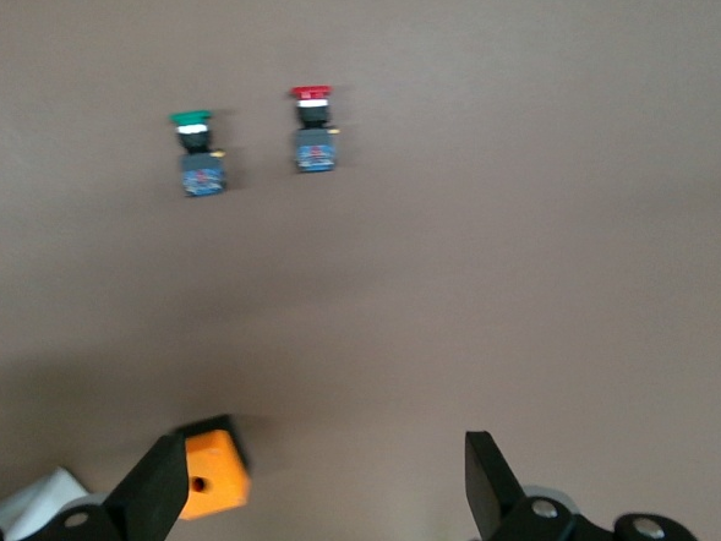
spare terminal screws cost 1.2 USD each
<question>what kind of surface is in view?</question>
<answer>It's a plain, smooth grey-beige surface.</answer>
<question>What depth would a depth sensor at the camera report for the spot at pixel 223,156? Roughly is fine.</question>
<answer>The spot at pixel 223,156 sits about 467 mm away.</answer>
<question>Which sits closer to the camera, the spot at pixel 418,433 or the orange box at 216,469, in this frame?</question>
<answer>The orange box at 216,469 is closer to the camera.</answer>
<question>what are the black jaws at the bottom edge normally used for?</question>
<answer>They're for gripping and picking up objects.</answer>
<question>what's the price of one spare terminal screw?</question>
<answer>1.2 USD</answer>
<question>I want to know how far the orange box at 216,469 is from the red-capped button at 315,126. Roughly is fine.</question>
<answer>About 368 mm apart.</answer>
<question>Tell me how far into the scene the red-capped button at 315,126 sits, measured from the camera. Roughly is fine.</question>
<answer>It's 444 mm away.</answer>
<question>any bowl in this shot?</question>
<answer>No, no bowl there.</answer>
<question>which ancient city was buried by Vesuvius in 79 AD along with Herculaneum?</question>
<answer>Pompeii</answer>
